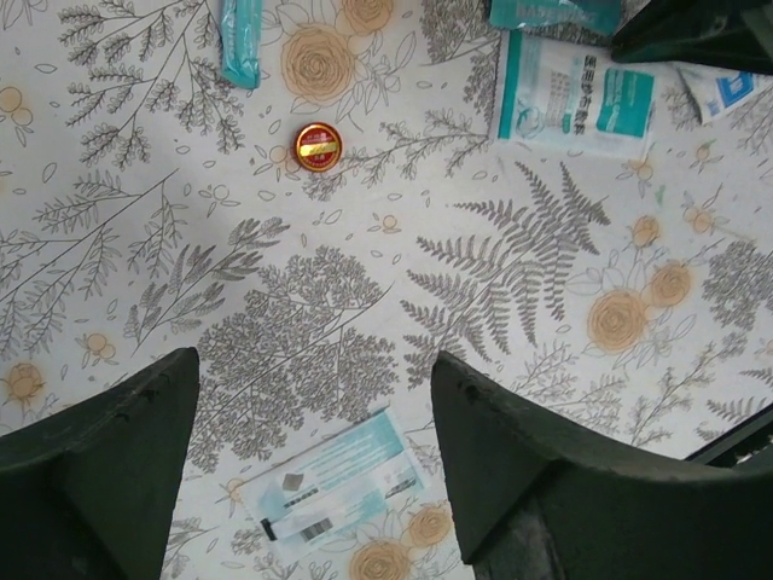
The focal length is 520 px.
**What is the remaining forward travel for the fingers to reach the small red tin at (318, 141)?**
approx. 0.157 meters

**In 3D, how far are the fingertips from the teal packet at (246, 53)?**
approx. 0.185 meters

